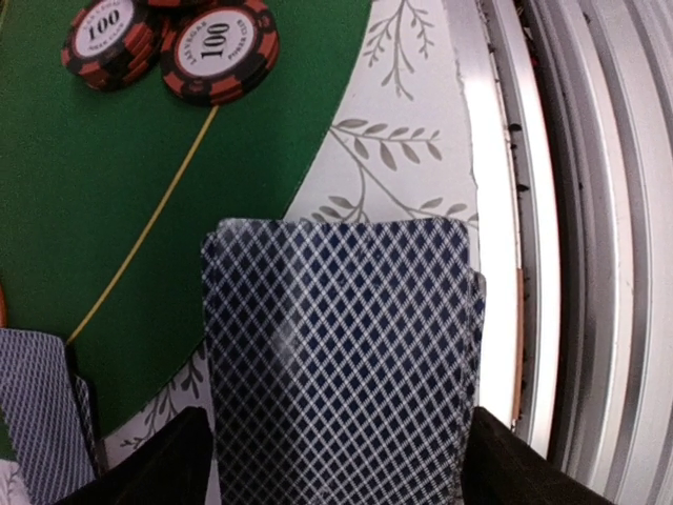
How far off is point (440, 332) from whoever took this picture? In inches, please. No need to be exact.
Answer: ~3 in
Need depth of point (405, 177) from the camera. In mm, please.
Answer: ~98 mm
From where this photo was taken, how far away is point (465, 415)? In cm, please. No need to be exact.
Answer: ~7 cm
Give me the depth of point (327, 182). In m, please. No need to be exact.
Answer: ~0.10 m
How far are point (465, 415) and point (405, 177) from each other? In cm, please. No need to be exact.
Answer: ~6 cm
